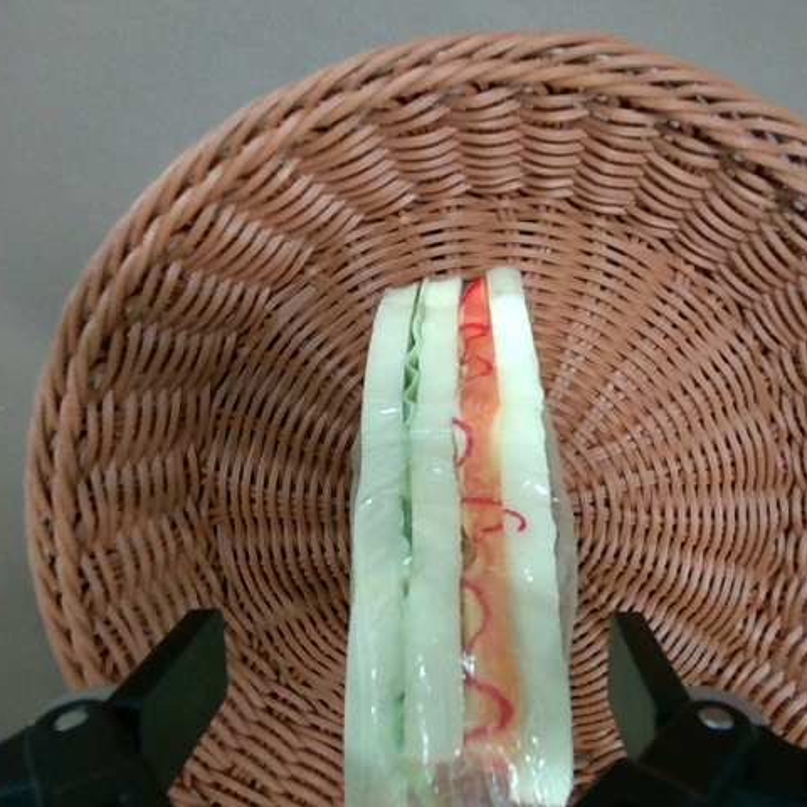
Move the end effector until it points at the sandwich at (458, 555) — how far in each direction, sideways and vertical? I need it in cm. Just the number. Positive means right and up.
[+0.9, +2.0]
